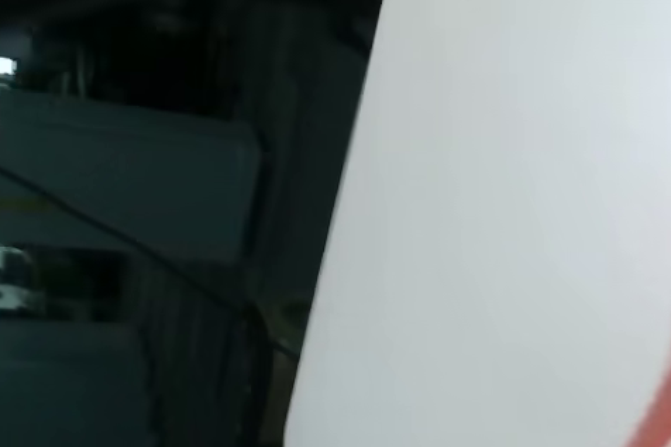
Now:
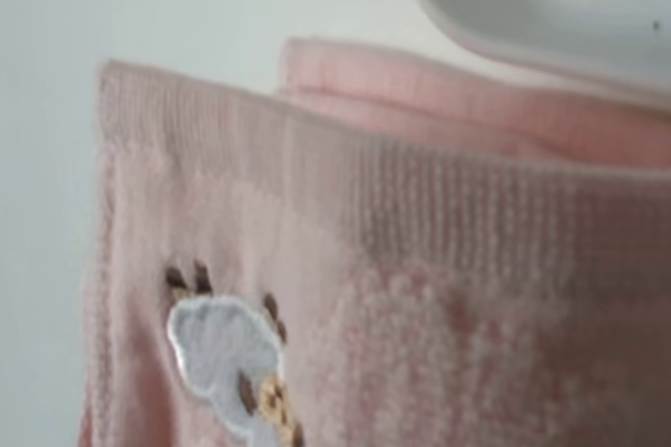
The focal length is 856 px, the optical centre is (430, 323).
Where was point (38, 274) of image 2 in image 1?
[506, 149]
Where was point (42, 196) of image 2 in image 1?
[542, 73]
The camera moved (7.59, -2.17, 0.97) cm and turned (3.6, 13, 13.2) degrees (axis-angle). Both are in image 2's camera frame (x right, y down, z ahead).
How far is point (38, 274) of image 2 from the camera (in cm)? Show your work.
Same point in image 1: (506, 149)
Lens distortion: small
Without the rotation = (506, 149) rotated by (-3.6, -13, -13.2) degrees = (277, 212)
Parallax in x = 277 - 38 = 239 px
Pixels from centre = 277 - 430 = -153 px
Depth = (focal length * move right - pixels from centre * move ahead) / parallax = (856 * 7.59 - (-153) * 0.97) / 239 = (6497.04 - (-148.41)) / 239 = 6645.45 / 239 = 27.8 cm
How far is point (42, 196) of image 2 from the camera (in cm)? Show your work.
Same point in image 1: (542, 73)
Lens distortion: small
Without the rotation = (542, 73) rotated by (-3.6, -13, -13.2) degrees = (295, 133)
Parallax in x = 295 - 42 = 253 px
Pixels from centre = 295 - 430 = -135 px
Depth = (focal length * move right - pixels from centre * move ahead) / parallax = (856 * 7.59 - (-135) * 0.97) / 253 = (6497.04 - (-130.95)) / 253 = 6627.99 / 253 = 26.2 cm
